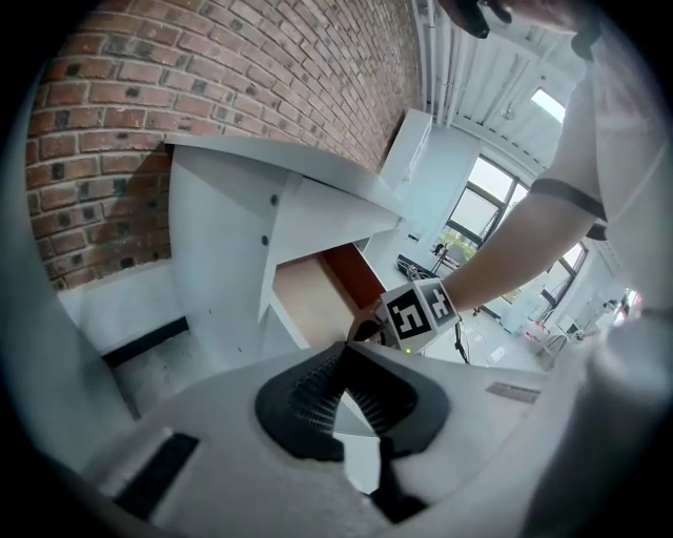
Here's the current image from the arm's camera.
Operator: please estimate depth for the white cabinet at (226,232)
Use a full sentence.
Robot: The white cabinet at (226,232) has a depth from the camera of 14.1cm.
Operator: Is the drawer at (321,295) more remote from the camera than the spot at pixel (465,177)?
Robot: no
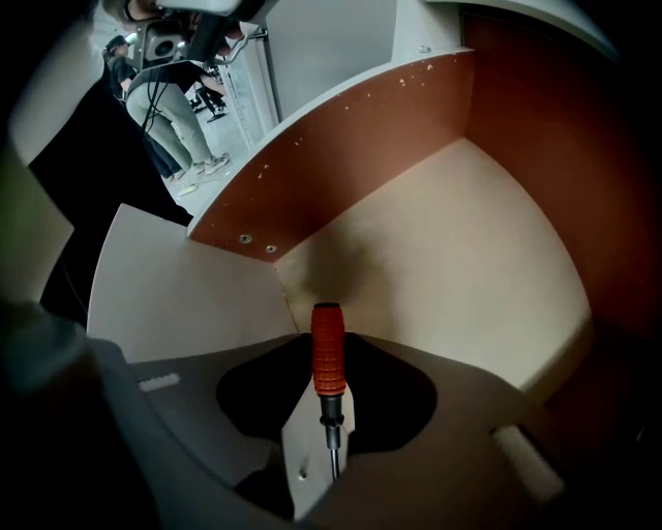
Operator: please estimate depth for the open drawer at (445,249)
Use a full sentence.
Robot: The open drawer at (445,249) has a depth from the camera of 11.8cm.
